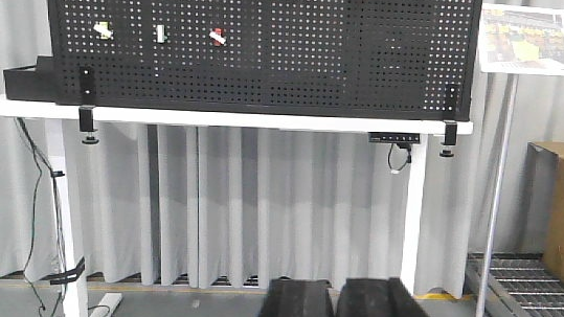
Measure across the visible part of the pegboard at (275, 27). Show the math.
Physical span ≈ 97.7 cm
Endpoints: (50, 21), (476, 33)
Apparent span = √((476 - 50)² + (33 - 21)²) = 426 px
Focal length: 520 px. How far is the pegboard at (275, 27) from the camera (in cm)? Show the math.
Depth = focal length · physical span / apparent span = 520 · 97.7 / 426 = 119.3 cm
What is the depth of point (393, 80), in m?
1.263
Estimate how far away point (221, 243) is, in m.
2.104
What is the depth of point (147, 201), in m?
1.994
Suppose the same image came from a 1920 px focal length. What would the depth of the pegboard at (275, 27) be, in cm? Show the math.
Depth = focal length · physical span / apparent span = 1920 · 97.7 / 426 = 440.3 cm
